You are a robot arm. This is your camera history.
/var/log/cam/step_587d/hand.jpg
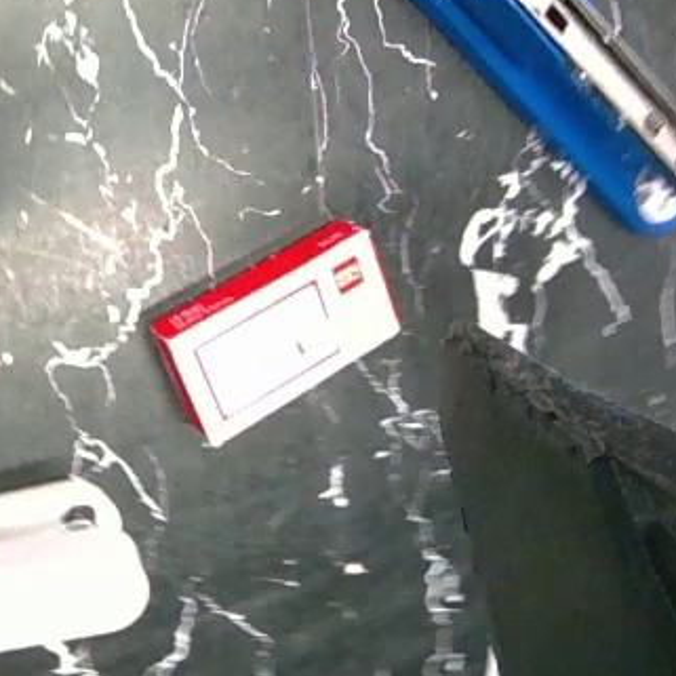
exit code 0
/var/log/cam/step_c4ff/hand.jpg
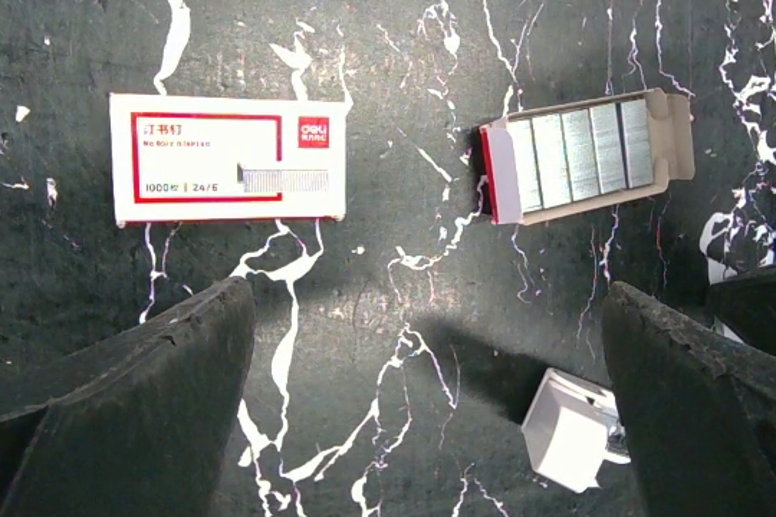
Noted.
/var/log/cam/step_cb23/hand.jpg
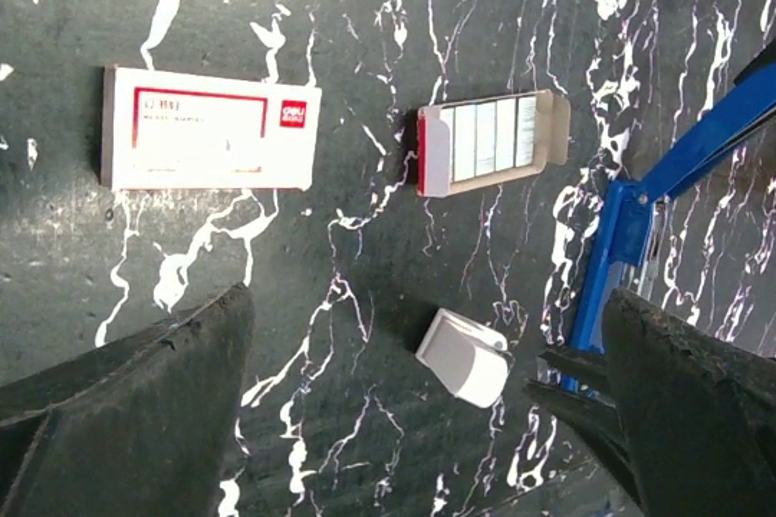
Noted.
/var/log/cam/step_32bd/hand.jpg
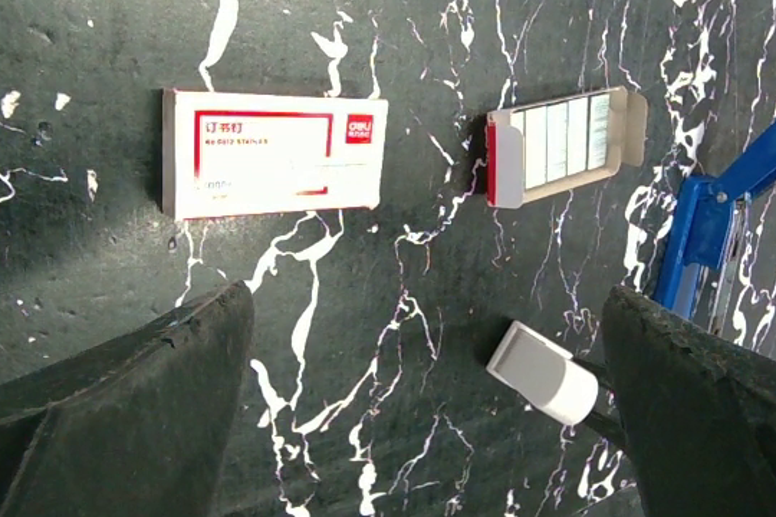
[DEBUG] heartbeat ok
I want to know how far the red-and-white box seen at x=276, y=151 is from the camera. 19.0 cm
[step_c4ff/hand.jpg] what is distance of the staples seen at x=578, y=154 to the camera 24.2 cm
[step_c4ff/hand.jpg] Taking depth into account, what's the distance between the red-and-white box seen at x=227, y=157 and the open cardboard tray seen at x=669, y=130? 16.6 cm
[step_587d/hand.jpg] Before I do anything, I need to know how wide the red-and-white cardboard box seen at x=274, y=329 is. 4.2 cm
